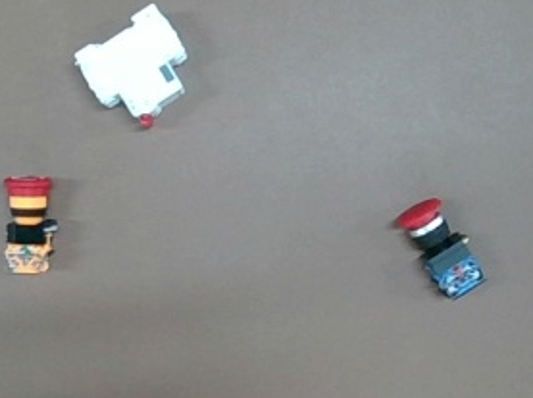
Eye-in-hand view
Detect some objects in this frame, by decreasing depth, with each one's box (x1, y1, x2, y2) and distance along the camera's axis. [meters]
1. small toy figure: [4, 177, 58, 275]; 0.598 m
2. small toy figure: [396, 198, 485, 300]; 0.589 m
3. white plastic toy: [75, 4, 187, 127]; 0.570 m

